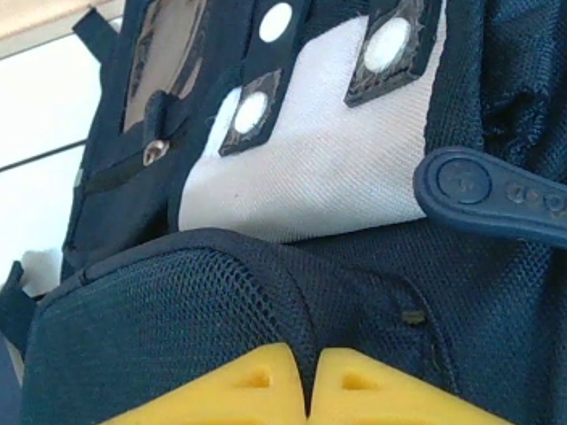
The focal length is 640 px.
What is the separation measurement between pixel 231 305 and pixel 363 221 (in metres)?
0.037

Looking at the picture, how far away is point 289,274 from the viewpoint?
0.342ft

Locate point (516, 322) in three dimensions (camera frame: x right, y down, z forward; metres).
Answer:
(0.038, 0.018, 0.106)

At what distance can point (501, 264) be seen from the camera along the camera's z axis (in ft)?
0.363

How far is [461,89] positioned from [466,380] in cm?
5.4

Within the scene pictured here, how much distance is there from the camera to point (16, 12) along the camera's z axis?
484 mm

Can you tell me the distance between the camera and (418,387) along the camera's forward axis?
0.080 meters

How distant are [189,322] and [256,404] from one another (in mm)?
37

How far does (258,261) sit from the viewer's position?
10.6cm

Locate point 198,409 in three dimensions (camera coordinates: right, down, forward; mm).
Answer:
(-10, 22, 75)

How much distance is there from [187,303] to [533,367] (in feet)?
0.189

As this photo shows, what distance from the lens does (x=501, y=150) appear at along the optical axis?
0.123m

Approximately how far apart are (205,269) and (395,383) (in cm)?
4.2

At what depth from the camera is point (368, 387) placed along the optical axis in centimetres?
8.1

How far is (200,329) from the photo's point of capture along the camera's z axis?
0.355 ft

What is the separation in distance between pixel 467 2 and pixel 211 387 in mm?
95

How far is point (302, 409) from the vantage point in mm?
74

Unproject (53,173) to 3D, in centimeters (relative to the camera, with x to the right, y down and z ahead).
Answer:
(-15.4, -2.7, 43.2)
